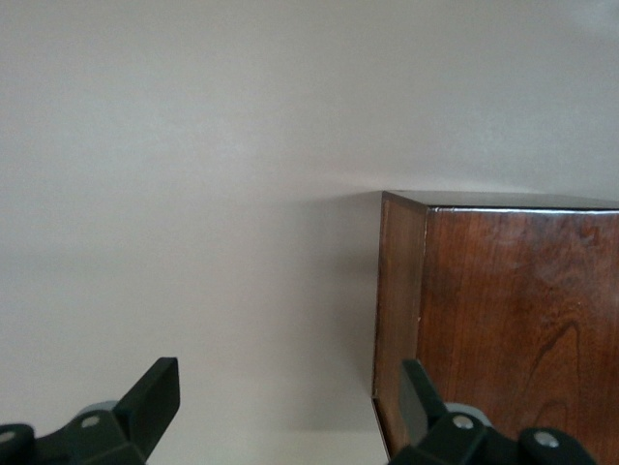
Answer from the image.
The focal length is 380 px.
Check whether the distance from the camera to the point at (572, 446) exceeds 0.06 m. yes
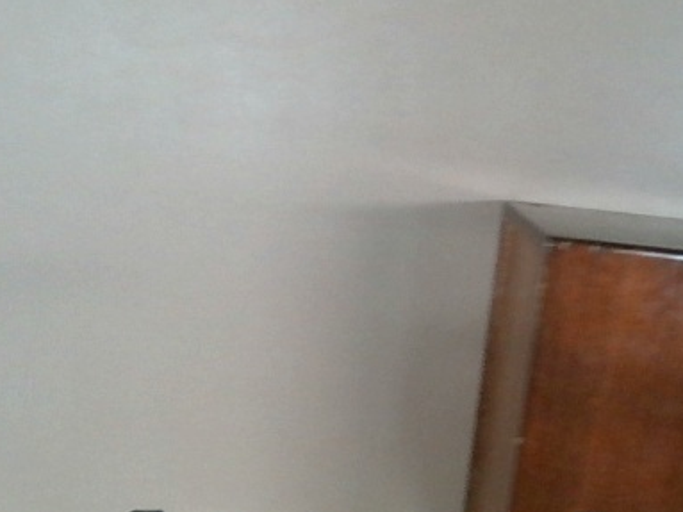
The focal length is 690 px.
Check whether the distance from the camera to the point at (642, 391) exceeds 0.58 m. no
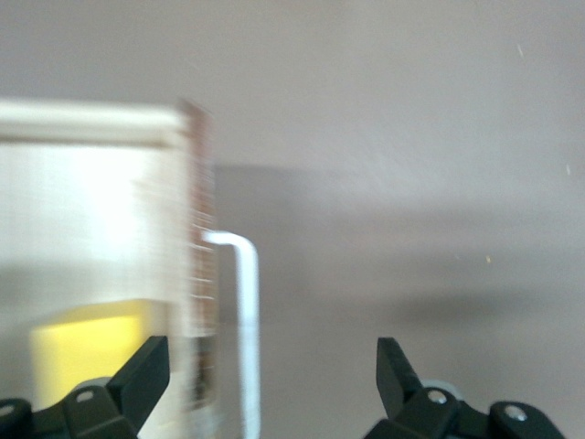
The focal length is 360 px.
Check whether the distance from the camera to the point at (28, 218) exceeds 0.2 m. yes
